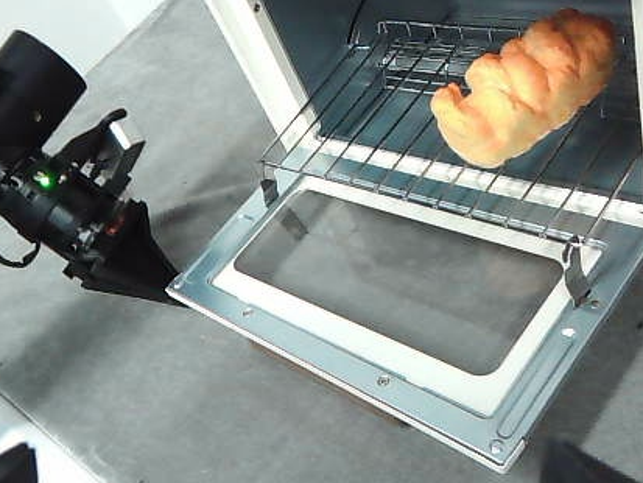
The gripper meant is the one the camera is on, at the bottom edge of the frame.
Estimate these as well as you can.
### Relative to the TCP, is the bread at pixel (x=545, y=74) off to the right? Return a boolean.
true

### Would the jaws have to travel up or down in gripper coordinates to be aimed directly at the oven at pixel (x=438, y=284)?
down

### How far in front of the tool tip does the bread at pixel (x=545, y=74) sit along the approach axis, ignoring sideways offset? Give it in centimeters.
30.1 centimeters

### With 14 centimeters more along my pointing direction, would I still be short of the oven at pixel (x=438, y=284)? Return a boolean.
true

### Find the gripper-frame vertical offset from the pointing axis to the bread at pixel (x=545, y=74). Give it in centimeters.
up by 4.5 centimeters

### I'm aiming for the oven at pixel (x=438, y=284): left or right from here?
right

